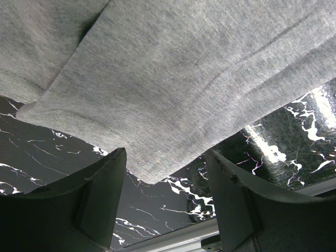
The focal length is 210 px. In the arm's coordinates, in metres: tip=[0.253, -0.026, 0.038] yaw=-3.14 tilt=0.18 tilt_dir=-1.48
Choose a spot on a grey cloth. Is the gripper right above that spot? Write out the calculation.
Grey cloth: pixel (183, 79)
Where the gripper would land: (166, 128)
Error right in the picture ≈ 0.011 m
Error up in the picture ≈ 0.046 m
Picture right, in the arm's axes = (cos(yaw), sin(yaw)) = (cos(-3.14), sin(-3.14)) = (-1.000, -0.002)
Picture up, in the arm's axes = (-sin(yaw), cos(yaw)) = (0.002, -1.000)
Move = error right * picture right + error up * picture up = 0.011 * (-1.000, -0.002) + 0.046 * (0.002, -1.000) = (-0.011, -0.046) m
Goal = tip + move = (0.253, -0.026) + (-0.011, -0.046) = (0.242, -0.072) m
Length of the move = sqrt((-0.011)^2 + (-0.046)^2) = 0.047 m
Lined up (within 0.02 m)? 0.047 >= 0.02, so no
